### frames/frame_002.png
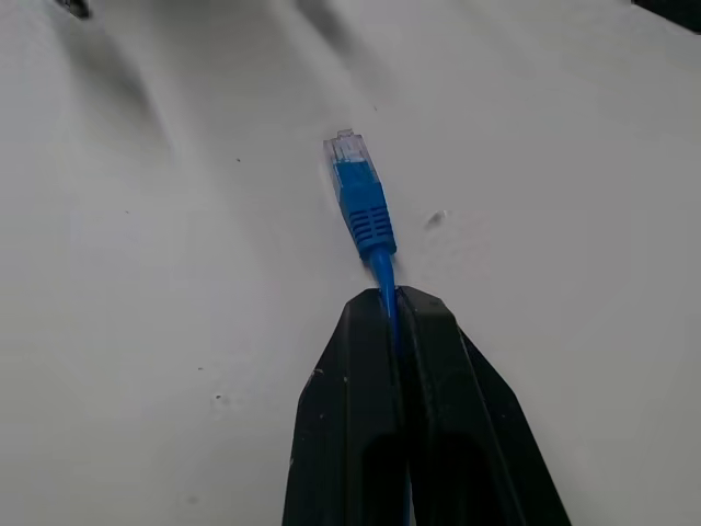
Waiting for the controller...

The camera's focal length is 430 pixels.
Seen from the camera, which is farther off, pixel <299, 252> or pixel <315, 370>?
pixel <299, 252>
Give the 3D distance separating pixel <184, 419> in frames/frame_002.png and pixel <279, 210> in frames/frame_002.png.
approx. 6.2 cm
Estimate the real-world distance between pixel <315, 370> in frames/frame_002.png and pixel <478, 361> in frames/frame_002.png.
approx. 2.7 cm
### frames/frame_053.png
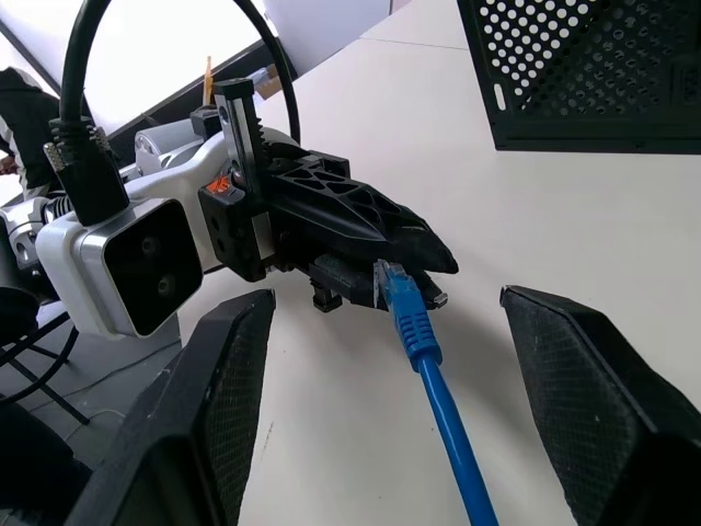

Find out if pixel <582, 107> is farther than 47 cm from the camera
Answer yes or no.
no
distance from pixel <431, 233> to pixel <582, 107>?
approx. 17.8 cm
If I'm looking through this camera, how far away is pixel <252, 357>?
approx. 8.4 cm
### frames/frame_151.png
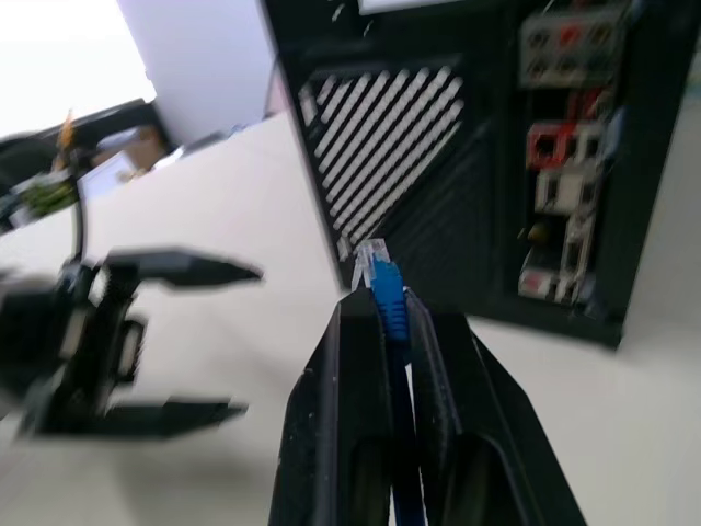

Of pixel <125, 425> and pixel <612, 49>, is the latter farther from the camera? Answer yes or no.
no
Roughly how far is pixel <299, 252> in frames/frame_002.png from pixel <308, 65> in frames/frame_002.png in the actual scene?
approx. 8.4 cm
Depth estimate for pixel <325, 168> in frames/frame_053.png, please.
approx. 18.7 cm
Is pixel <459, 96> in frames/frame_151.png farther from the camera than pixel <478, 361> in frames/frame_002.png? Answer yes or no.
yes
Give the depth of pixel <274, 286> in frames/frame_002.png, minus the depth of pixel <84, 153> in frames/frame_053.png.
-2.7 cm
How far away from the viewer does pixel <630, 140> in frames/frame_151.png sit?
approx. 18.0 cm
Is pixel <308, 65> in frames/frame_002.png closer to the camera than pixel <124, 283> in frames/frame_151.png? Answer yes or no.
yes
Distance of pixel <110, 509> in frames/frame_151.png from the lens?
approx. 22.3 cm
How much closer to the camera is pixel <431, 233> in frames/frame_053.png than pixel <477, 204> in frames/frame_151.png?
9.1 cm
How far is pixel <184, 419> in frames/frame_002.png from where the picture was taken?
approx. 9.7 cm
